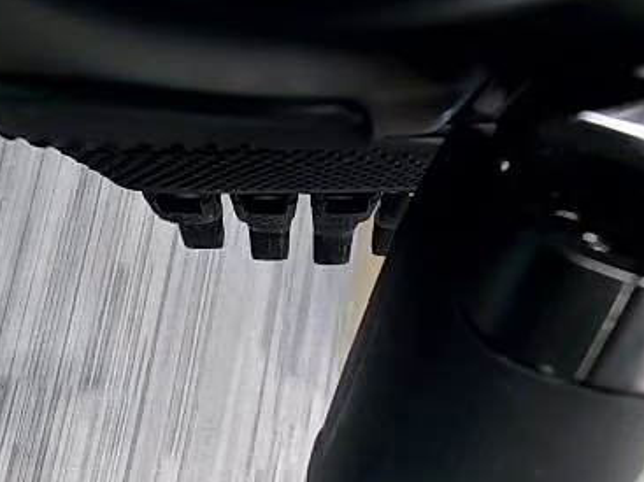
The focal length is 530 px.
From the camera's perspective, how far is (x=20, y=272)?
0.609 meters

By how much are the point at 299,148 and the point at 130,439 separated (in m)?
0.766

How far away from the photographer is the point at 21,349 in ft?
1.991

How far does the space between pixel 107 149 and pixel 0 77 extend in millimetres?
19

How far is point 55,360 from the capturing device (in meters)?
0.641

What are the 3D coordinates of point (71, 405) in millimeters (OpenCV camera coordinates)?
(-321, 211, 654)

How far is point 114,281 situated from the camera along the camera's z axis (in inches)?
28.21

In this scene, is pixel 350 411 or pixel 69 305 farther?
pixel 69 305

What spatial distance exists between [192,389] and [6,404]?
28.4 centimetres

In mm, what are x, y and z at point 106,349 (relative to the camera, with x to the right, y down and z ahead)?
(-292, 148, 701)

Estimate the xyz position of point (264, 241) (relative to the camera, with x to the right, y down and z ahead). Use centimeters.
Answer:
(-1.8, 0.0, 16.1)

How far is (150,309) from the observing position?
29.96 inches

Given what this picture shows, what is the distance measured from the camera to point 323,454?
73 mm

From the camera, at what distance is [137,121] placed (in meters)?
0.062

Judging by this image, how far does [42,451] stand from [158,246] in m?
0.313

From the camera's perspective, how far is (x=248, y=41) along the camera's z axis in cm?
5.2

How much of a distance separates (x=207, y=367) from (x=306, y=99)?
2.773 feet

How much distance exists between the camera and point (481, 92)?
0.188 ft

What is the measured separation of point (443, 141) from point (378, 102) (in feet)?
0.037

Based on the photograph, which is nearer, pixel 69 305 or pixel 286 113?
pixel 286 113
